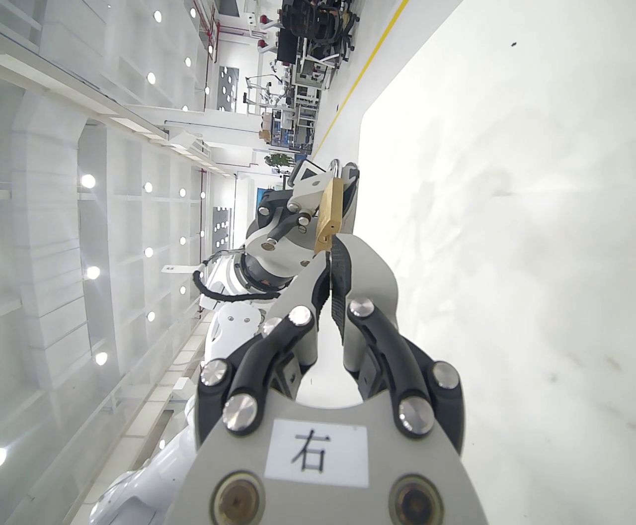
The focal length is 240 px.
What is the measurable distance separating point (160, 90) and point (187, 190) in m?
2.474

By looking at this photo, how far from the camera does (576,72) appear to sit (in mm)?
138

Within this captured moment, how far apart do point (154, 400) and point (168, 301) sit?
243.9 centimetres

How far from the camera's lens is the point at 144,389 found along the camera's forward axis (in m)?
5.326

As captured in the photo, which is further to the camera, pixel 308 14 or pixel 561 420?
pixel 308 14

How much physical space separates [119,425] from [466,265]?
24.628ft

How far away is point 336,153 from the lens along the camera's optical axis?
4006mm

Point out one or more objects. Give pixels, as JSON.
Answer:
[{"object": "lock", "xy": [331, 212]}, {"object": "shackle", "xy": [337, 166]}]

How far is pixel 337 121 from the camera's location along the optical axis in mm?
4154

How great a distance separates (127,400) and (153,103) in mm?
6790

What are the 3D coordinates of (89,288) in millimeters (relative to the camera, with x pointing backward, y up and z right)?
(-4039, -724, -4513)

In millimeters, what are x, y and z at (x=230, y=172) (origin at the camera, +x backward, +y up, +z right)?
(-6853, 2286, -2881)

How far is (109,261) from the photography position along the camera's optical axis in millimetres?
4391

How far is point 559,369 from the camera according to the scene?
14.7cm

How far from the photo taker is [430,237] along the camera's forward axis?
0.962 feet

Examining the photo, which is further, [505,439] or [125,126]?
[125,126]

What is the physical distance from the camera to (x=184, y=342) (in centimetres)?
673.0

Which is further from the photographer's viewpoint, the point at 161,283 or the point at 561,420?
the point at 161,283
